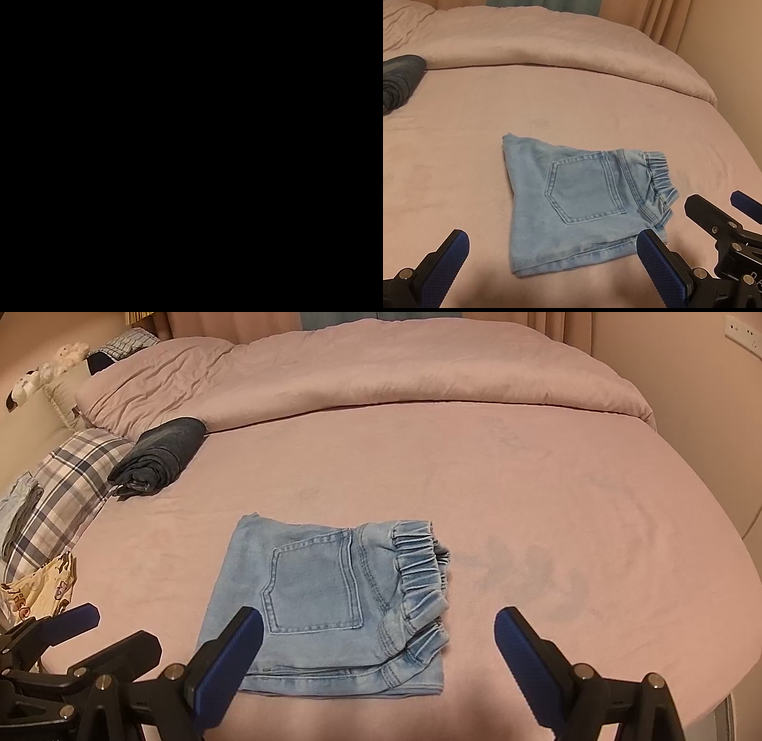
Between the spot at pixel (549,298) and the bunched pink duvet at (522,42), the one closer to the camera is the spot at pixel (549,298).
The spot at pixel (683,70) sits 791 mm from the camera.
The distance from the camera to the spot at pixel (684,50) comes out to 1113 mm.
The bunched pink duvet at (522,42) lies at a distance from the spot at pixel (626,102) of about 383 mm.
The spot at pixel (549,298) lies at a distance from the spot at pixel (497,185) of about 181 mm.
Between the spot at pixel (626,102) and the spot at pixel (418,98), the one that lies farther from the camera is the spot at pixel (626,102).
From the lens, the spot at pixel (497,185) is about 289 mm away.
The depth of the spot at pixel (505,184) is 292 mm.
